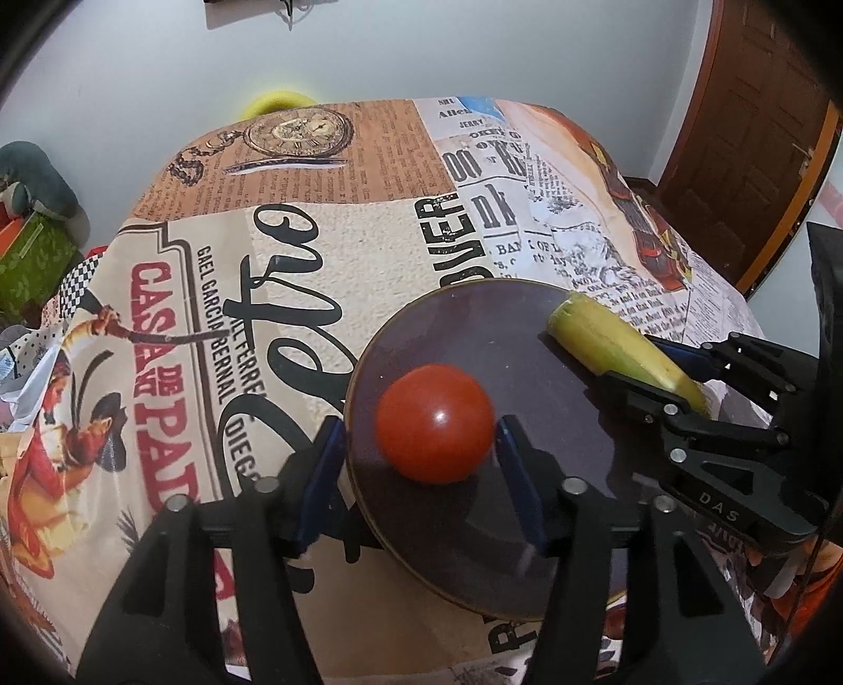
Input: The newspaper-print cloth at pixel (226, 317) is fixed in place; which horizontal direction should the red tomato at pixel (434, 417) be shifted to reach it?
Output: Left
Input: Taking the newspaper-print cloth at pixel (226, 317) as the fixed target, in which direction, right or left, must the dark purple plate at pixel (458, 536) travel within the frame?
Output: Left
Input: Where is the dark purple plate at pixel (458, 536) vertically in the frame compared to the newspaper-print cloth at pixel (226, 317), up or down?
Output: Down
